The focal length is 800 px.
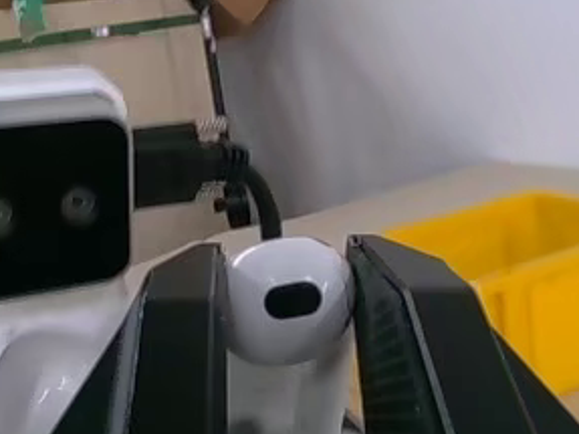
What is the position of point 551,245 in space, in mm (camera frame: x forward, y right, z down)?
(522, 168, 18)

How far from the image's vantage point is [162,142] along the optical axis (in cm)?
19.7

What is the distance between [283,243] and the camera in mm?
98

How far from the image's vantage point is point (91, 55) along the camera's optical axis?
109.3 cm

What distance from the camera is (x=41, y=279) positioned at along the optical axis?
163 mm

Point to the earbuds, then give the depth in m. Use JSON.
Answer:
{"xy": [289, 307], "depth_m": 0.094}

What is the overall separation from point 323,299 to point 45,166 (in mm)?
84

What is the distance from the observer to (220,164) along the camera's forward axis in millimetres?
203

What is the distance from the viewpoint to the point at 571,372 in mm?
421

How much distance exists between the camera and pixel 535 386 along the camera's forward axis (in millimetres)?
70

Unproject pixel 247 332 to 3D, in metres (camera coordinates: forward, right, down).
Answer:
(0.094, -0.005, 0.013)

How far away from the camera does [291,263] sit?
0.313ft
